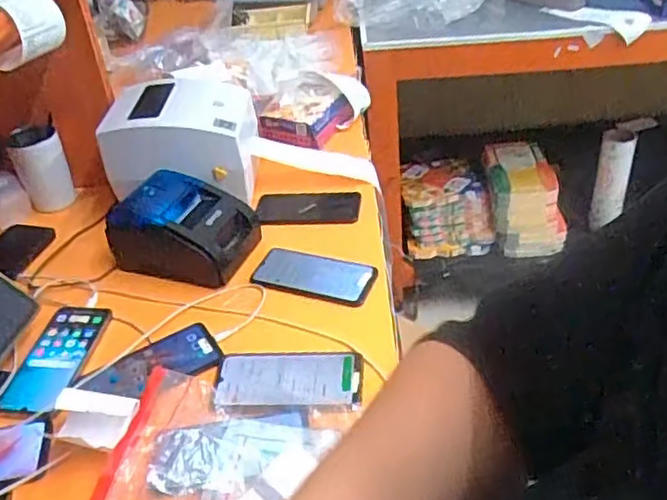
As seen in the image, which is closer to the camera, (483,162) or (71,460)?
(71,460)

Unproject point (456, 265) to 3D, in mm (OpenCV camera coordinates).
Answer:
(373, 47, 1925)

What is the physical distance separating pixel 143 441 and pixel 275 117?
2.297 feet

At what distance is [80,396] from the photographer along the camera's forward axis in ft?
2.215

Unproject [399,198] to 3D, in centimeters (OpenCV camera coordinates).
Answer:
(20.4, -15.9, 196.1)

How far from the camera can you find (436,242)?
6.343 feet

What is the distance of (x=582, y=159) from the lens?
187.9 centimetres

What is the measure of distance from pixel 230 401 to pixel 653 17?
1379 mm

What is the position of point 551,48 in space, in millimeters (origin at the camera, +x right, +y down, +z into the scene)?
(531, -491, 1549)

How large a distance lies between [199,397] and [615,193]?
61.76 inches

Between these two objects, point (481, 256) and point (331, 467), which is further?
point (481, 256)

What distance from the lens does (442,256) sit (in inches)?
75.99

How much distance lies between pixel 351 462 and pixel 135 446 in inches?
15.42

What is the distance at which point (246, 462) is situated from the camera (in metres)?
0.642

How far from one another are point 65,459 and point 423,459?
479 mm

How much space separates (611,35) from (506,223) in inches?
22.48

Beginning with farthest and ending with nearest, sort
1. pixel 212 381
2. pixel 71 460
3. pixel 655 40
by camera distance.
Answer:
1. pixel 655 40
2. pixel 212 381
3. pixel 71 460

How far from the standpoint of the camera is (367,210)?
1.069 metres

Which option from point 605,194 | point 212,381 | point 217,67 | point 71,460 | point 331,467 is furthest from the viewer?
point 605,194

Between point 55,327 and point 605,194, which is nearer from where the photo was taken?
point 55,327

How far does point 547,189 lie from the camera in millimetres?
1854

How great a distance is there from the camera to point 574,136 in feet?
6.715

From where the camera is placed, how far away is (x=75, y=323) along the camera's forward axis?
0.824 m
